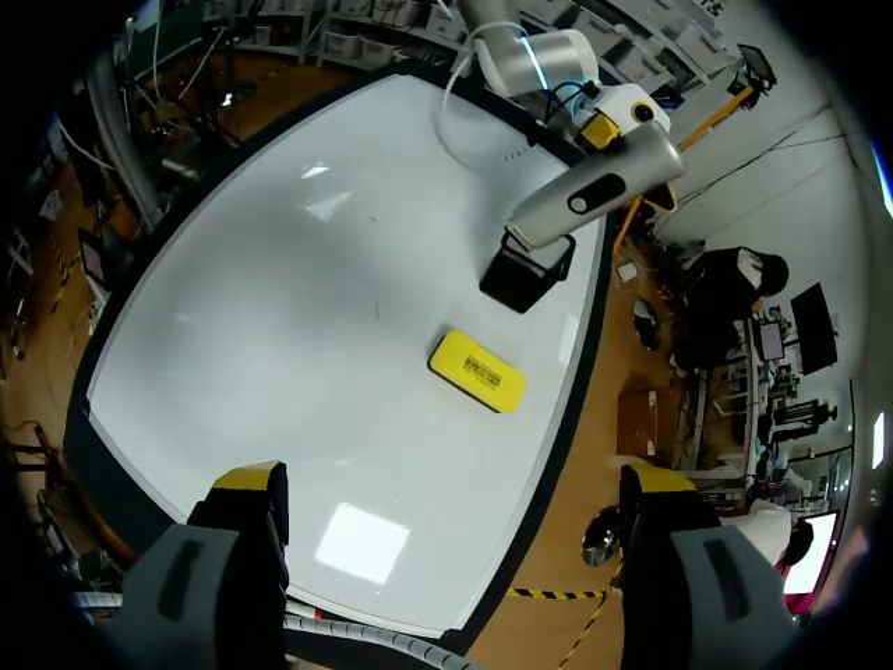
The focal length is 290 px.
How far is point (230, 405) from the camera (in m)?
0.236
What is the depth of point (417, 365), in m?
0.322
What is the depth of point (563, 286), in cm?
43.3
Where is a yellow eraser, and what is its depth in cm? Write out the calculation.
Position in the image: (461, 359)
Opposite edges: (438, 345), (519, 399)
Apparent size = sqrt((519 - 438)**2 + (399 - 345)**2) = 97 px
Physical size ~ 11.1 cm
Depth = focal length * physical size / apparent size = 290 * 11.1 / 97 = 33.2 cm
